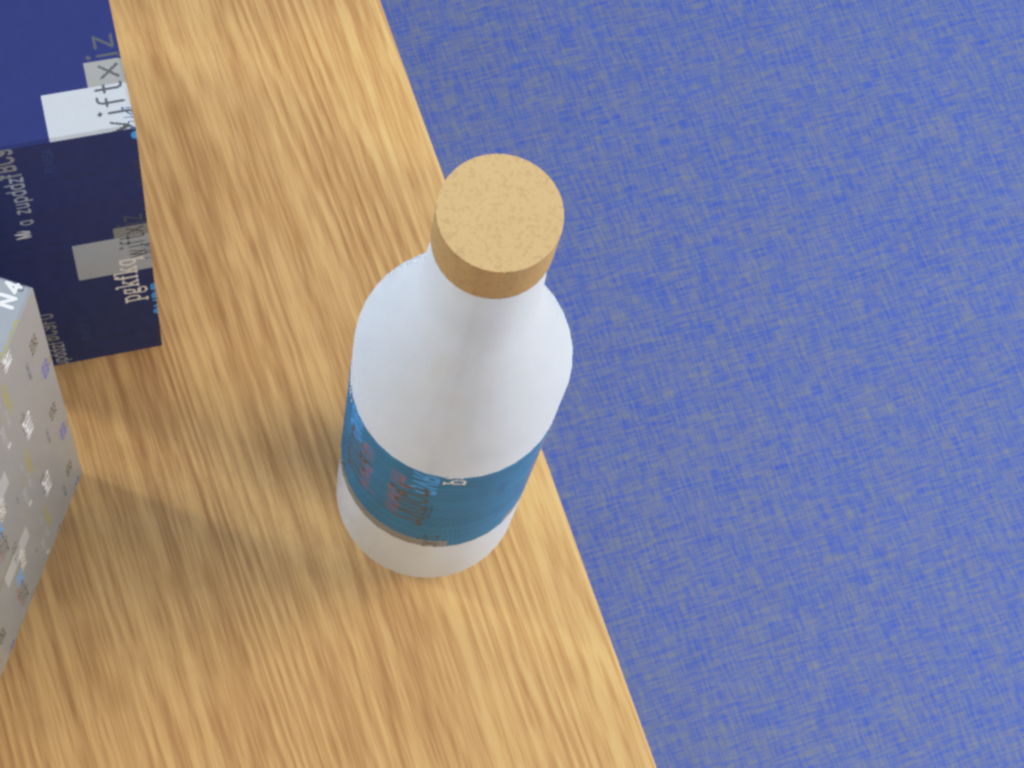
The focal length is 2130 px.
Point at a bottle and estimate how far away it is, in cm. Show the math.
Position in the image: (456, 375)
Edges: (357, 323), (558, 405)
Apparent size = √((558 - 357)² + (405 - 323)²) = 217 px
True size ≈ 5.9 cm
Depth = focal length × true size / apparent size = 2130 × 5.9 / 217 = 57.9 cm
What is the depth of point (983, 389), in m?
1.539
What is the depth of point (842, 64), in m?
1.614
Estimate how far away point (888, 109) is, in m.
1.606
